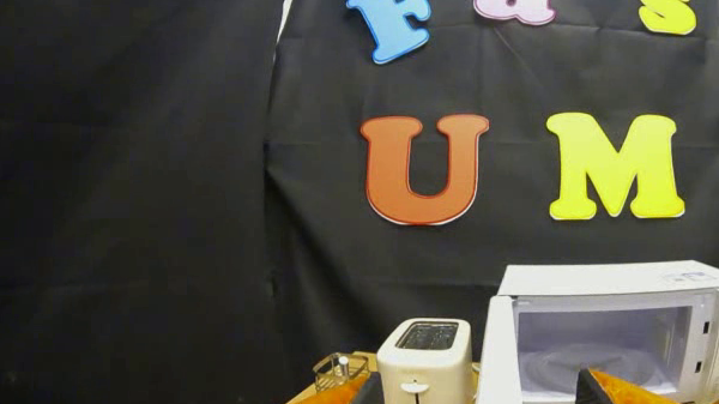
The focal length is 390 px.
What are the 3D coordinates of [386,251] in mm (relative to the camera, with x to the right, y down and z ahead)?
(59, 127, 870)

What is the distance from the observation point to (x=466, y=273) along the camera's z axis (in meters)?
0.808

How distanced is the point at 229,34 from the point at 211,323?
754 mm

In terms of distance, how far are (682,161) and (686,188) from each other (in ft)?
0.256

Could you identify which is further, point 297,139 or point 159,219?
point 297,139

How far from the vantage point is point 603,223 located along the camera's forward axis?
0.715 meters

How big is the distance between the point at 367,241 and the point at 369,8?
713 millimetres

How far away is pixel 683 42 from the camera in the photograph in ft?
2.141

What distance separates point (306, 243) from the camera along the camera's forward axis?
939 millimetres

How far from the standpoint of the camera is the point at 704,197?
23.98 inches

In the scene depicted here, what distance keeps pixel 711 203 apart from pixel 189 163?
3.891ft

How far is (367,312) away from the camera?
878 mm

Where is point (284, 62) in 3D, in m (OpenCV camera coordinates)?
(-0.233, -0.426, 0.995)

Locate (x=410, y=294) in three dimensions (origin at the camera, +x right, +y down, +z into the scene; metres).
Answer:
(0.109, 0.237, 0.842)

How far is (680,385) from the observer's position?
1.095 feet

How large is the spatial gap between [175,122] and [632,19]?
1152 mm

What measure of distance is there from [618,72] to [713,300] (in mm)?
689

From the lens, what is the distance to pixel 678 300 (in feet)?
1.157

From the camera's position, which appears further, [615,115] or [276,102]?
[276,102]

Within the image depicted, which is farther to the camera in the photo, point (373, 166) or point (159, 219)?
point (373, 166)

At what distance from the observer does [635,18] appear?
0.713 m
